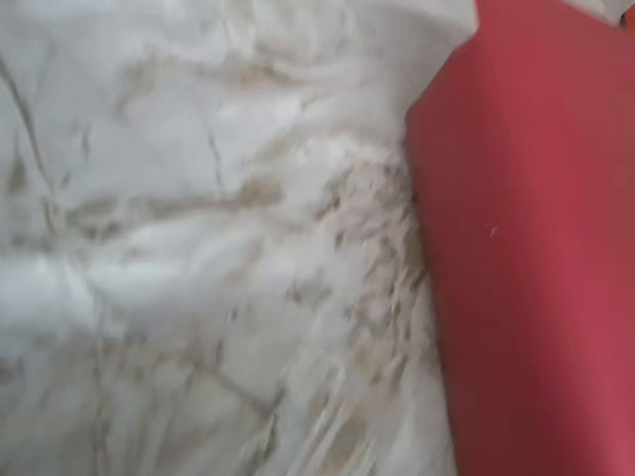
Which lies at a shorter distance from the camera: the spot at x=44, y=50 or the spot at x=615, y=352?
The spot at x=615, y=352 is in front.
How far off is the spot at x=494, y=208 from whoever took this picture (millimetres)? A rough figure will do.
Its depth is about 184 millimetres.
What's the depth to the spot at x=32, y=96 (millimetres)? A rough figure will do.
Looks like 204 millimetres.
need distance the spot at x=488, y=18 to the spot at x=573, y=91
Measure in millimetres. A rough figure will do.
Approximately 45 millimetres.
